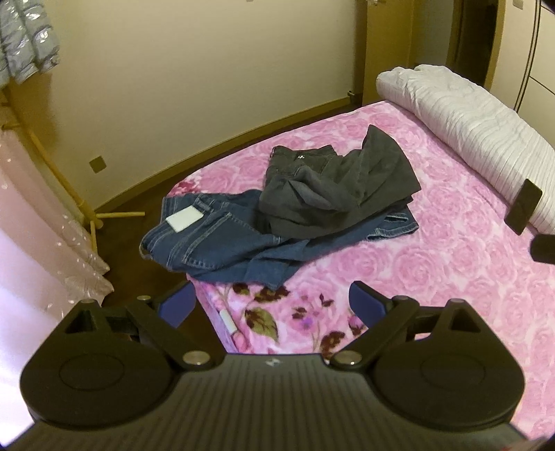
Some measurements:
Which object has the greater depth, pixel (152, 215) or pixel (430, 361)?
pixel (152, 215)
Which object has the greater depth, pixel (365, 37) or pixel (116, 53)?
pixel (365, 37)
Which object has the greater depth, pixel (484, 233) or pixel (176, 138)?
pixel (176, 138)
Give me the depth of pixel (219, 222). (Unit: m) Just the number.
0.571
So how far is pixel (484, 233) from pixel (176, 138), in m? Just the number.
1.481
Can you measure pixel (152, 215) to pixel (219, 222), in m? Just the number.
1.008
